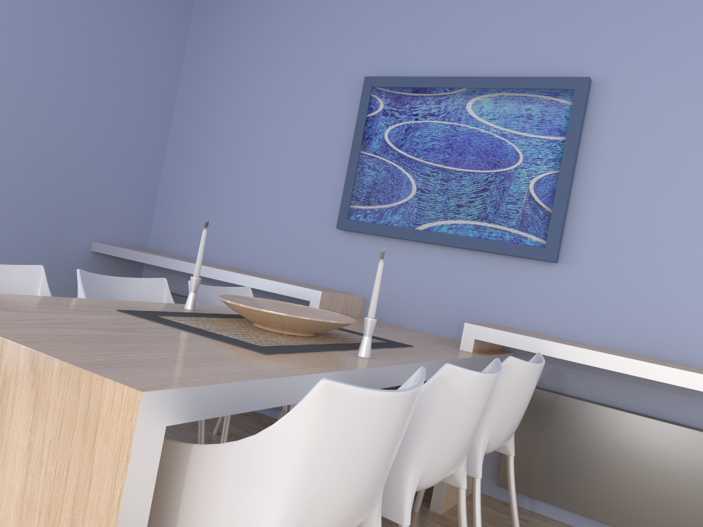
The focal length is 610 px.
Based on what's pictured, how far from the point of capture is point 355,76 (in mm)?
3657

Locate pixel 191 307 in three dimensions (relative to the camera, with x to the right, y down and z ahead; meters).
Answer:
(-0.60, 0.16, 2.27)

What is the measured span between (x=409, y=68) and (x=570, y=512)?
96.8 inches

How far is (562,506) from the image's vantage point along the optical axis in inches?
109

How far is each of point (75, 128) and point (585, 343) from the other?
319 cm

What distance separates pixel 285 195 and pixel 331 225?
40 centimetres

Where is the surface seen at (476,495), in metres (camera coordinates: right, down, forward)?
(0.42, 0.78, 2.05)

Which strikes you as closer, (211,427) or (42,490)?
(42,490)

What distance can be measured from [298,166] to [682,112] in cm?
210

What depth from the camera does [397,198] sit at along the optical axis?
336cm

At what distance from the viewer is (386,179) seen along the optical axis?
3405mm

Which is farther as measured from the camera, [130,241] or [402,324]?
[130,241]

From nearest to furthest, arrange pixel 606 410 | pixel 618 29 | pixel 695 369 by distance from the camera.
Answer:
1. pixel 695 369
2. pixel 606 410
3. pixel 618 29

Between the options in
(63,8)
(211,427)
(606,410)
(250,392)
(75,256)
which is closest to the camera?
(250,392)

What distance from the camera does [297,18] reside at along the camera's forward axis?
392 cm

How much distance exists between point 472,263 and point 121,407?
2.39m

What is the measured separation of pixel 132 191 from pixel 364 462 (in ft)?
11.6

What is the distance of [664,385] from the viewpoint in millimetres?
2690

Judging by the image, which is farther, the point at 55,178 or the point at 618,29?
the point at 55,178

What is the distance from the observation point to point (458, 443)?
65.5 inches

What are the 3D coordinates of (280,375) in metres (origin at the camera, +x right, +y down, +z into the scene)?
(-0.16, 0.25, 1.37)

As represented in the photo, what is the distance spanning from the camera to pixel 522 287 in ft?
9.98

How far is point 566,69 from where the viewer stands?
120 inches
